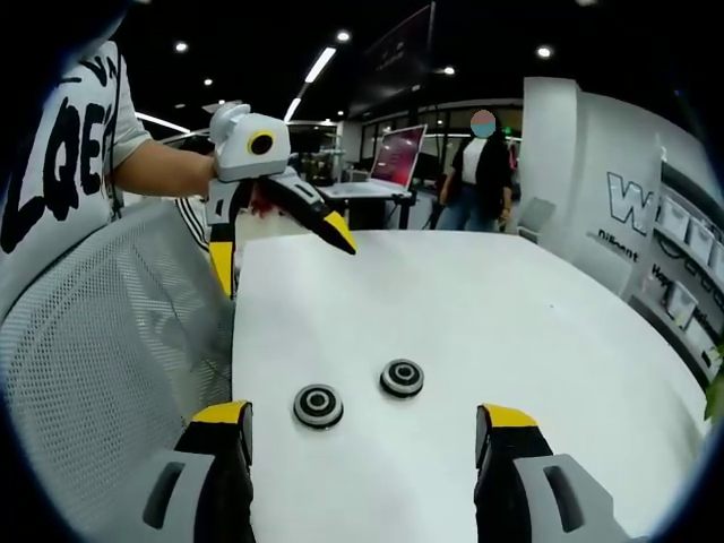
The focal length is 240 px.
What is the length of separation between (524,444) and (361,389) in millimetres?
167

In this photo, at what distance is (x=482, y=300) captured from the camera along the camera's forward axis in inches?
15.91

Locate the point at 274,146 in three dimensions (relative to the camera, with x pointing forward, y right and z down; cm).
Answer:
(19.3, -8.8, -13.9)

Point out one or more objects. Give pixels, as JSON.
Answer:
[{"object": "person", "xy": [481, 170]}]

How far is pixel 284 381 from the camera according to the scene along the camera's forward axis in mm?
220

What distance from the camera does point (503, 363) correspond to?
0.870 ft

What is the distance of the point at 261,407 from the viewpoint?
7.44 inches

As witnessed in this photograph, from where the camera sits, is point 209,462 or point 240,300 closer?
point 209,462

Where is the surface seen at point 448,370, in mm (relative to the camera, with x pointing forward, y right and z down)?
(254, 98, 96)

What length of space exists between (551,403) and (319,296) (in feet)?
1.194

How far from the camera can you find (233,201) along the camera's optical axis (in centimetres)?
21.3

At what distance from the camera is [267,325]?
291mm

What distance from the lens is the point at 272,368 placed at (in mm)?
233

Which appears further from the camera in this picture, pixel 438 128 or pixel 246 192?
pixel 438 128

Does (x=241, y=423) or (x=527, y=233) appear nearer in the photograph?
(x=241, y=423)

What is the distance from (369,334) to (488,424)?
20.0 centimetres

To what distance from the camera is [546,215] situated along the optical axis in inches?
64.95

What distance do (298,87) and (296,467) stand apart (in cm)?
434.8
